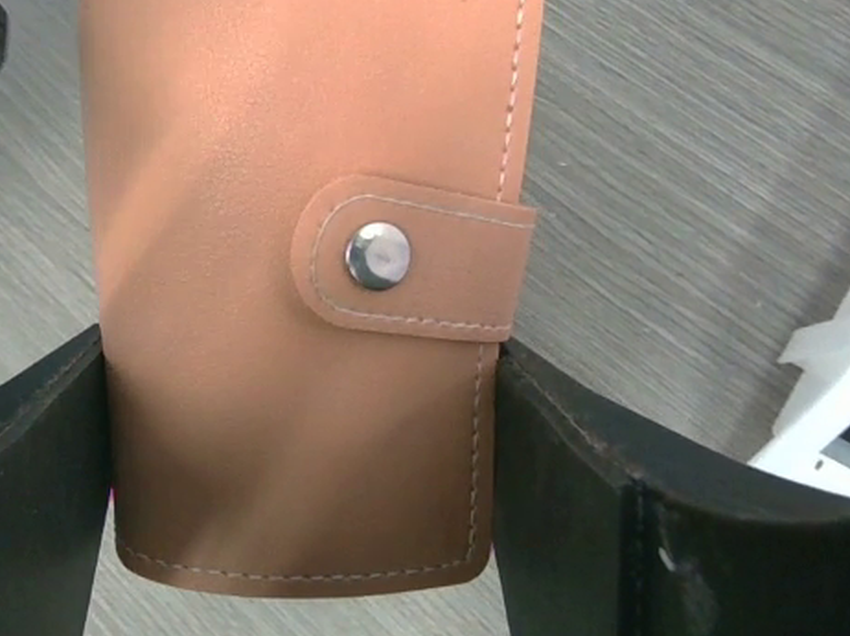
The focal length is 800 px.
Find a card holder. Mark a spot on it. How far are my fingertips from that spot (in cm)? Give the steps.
Where the fingertips would meet: pixel (294, 345), depth ≈ 14.9 cm
Card holder: pixel (311, 8), depth ≈ 10.8 cm
Forward = object depth - fingertip depth = 10.8 - 14.9 = -4.1 cm
Right of the fingertips ≈ 0.3 cm
Down from the fingertips ≈ -5.1 cm
Total distance = √(forward² + right² + down²) = √((-4.1)² + 0.3² + (-5.1)²) = 6.6 cm
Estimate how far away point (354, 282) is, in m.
0.110
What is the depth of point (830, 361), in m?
0.251
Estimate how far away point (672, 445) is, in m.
0.089
